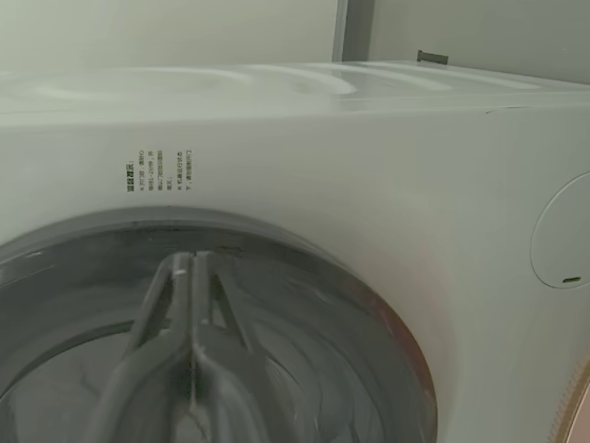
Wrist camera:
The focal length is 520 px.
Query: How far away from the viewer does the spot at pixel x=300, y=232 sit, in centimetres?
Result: 42.1 cm.
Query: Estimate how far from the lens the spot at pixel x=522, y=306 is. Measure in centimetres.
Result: 51.4 cm.
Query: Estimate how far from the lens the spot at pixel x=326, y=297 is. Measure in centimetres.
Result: 41.1 cm.
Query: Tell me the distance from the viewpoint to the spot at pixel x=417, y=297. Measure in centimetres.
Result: 47.5 cm.
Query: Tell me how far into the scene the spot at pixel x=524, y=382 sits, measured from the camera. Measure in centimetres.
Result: 54.8 cm.
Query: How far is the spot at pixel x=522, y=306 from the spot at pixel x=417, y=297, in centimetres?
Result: 11.1 cm.
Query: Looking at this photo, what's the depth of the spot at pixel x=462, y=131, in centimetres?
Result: 43.9 cm.
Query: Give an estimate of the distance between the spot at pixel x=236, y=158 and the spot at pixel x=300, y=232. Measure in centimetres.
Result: 8.0 cm.
